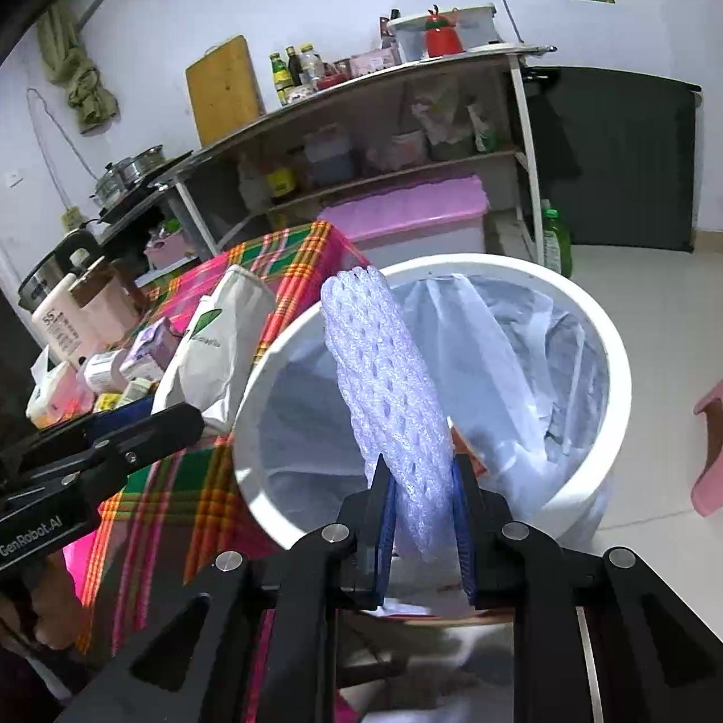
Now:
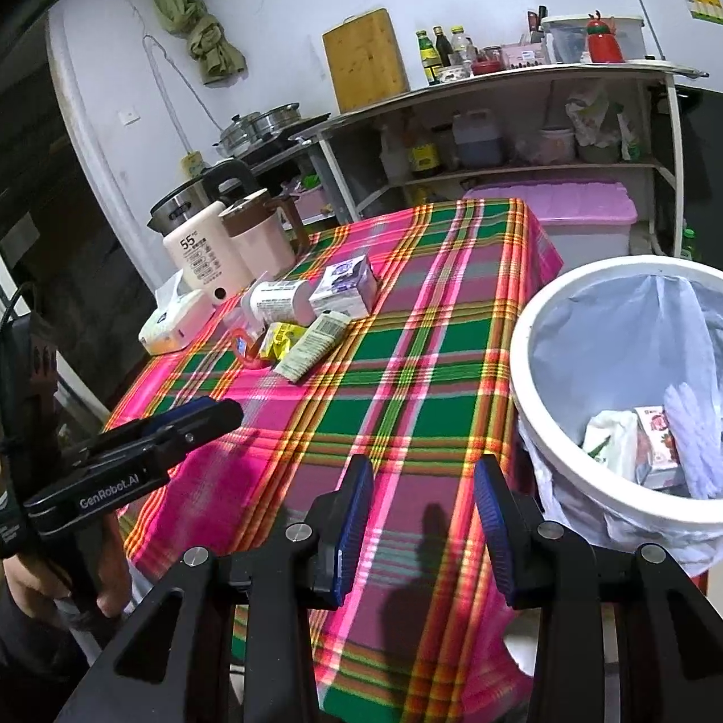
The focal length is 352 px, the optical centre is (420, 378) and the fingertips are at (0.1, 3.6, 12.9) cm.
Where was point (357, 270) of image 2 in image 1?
[156, 333]
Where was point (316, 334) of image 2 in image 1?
[125, 402]
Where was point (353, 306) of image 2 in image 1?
[152, 370]
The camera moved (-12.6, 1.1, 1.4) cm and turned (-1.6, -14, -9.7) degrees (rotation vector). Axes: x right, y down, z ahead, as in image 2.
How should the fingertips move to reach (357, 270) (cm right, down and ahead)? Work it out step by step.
Match in image 1: (156, 333)
Lens distortion: too large to triangulate
Estimated depth ≈ 33.3 cm
Right of the camera ≈ -6.2 cm
Down from the camera ≈ -10.8 cm
Offset = (right, down, depth) - fingertips = (-6.2, -10.8, 33.3) - (0.1, 3.6, 12.9) = (-6.3, -14.4, 20.4) cm
Would closing now pinch that exact spot? no
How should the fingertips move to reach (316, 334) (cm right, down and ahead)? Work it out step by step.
Match in image 1: (125, 402)
Lens distortion: too large to triangulate
Estimated depth ≈ 30.2 cm
Right of the camera ≈ -9.3 cm
Down from the camera ≈ -3.9 cm
Offset = (right, down, depth) - fingertips = (-9.3, -3.9, 30.2) - (0.1, 3.6, 12.9) = (-9.4, -7.5, 17.3) cm
Would closing now pinch that exact spot? no
